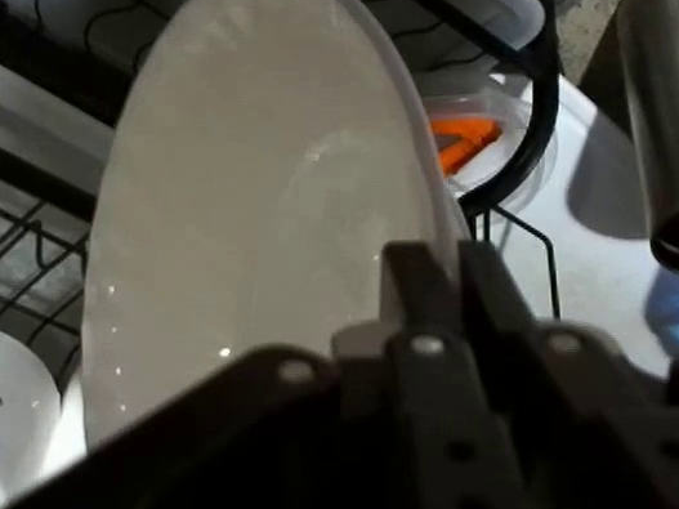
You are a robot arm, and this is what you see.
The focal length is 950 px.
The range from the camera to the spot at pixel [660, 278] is 74 centimeters.
